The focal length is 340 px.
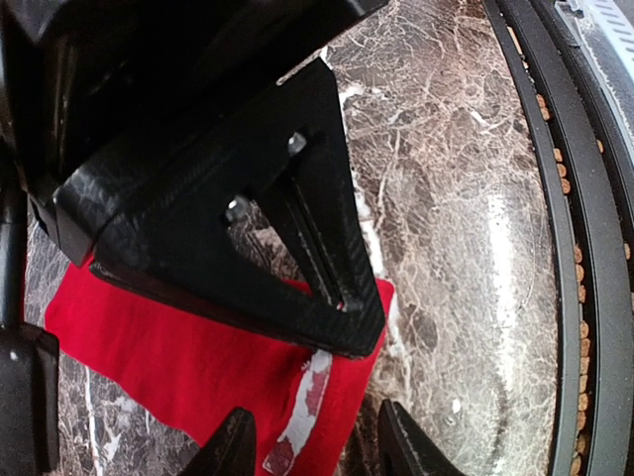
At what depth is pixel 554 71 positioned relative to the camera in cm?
14.5

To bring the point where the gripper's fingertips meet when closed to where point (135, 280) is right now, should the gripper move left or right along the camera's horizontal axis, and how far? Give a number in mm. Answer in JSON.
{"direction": "left", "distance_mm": 28}

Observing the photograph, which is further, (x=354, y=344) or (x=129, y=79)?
(x=354, y=344)

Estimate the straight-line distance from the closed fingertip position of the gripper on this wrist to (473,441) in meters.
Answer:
0.07

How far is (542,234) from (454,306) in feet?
0.17

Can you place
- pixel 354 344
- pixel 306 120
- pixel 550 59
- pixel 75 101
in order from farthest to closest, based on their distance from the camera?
pixel 550 59 → pixel 354 344 → pixel 306 120 → pixel 75 101

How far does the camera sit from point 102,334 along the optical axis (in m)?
0.16

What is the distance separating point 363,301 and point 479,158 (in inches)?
3.88

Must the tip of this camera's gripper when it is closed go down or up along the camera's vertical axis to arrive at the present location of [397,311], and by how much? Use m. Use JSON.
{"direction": "up", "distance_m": 0.023}

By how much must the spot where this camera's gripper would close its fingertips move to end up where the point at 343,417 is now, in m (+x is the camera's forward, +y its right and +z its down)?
(0.013, 0.009, 0.008)

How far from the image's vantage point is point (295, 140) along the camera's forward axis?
0.224ft

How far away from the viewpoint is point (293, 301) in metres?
0.07

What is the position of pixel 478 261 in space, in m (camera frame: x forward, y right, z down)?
(0.126, 0.069, 0.009)

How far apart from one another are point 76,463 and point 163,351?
104 mm

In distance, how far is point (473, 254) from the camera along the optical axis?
0.13 meters

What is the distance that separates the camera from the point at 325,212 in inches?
3.18

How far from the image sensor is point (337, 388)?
0.10 meters

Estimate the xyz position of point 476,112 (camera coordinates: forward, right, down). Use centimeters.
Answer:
(15.0, 8.5, -6.4)

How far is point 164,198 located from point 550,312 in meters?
0.14

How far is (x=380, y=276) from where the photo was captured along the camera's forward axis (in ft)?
0.44

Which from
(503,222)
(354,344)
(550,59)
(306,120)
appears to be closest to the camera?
(306,120)

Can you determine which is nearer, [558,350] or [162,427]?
[558,350]

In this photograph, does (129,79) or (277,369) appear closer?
(129,79)

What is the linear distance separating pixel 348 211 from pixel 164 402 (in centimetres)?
12.6

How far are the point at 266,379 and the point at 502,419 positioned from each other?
3.71 inches

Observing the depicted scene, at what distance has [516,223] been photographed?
0.413ft

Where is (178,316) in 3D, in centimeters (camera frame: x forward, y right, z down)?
(15.2, -6.2, 3.7)
